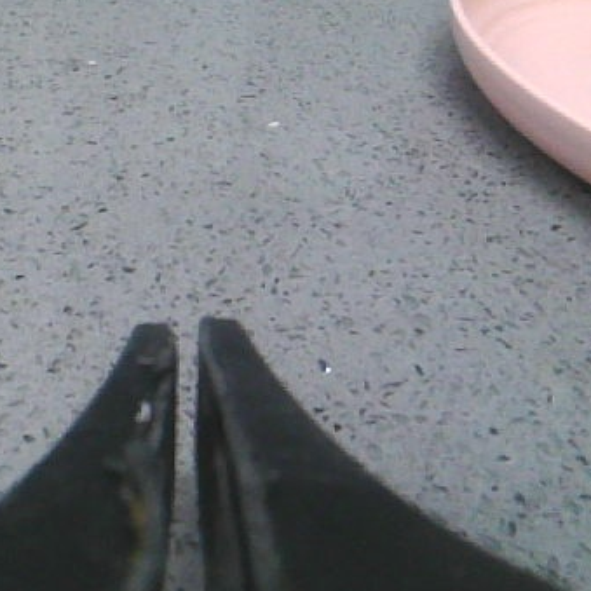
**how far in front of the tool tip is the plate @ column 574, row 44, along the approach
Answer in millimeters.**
219

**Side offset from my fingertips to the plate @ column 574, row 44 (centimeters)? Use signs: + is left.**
-14.7

